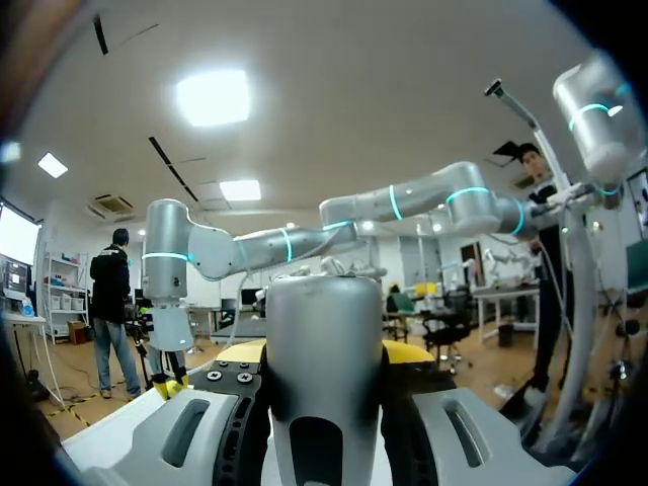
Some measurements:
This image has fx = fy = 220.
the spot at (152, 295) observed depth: 0.27 metres
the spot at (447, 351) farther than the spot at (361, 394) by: 2.17 metres
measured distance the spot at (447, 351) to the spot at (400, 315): 0.98 metres
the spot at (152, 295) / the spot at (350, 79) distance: 1.95 metres
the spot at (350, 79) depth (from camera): 1.38 metres
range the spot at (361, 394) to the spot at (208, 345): 4.55 metres
